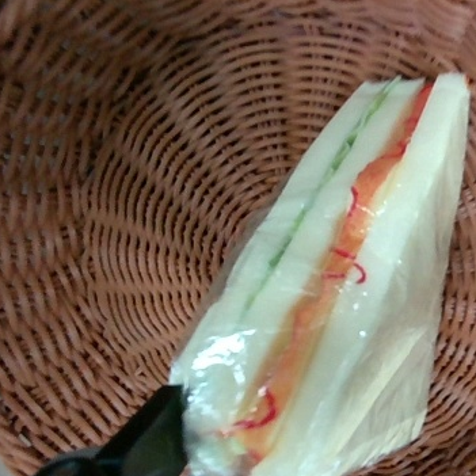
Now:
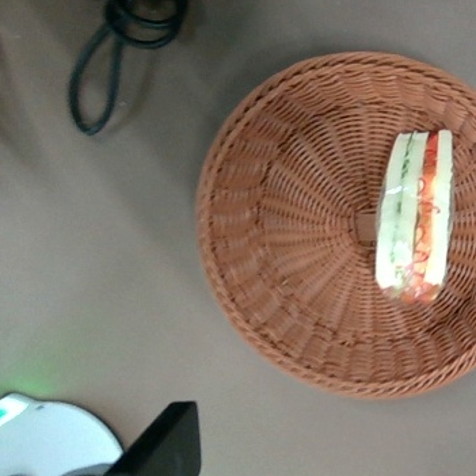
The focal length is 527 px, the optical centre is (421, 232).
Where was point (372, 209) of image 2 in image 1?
hidden
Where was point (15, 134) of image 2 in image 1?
out of view
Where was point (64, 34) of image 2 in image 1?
out of view
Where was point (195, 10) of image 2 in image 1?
out of view
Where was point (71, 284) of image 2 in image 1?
out of view
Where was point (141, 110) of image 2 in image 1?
out of view
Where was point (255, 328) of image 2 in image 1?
out of view
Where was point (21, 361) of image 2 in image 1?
out of view
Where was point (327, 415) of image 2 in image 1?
out of view
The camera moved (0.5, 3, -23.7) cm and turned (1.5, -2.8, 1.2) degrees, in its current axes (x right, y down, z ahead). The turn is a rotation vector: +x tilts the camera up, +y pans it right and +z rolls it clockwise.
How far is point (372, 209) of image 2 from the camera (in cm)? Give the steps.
Same point in image 1: hidden, so can't triangulate
Depth by eye ≈ 46.9 cm
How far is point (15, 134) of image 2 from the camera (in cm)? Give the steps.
Same point in image 1: out of view, so can't triangulate
Depth by eye ≈ 50.9 cm
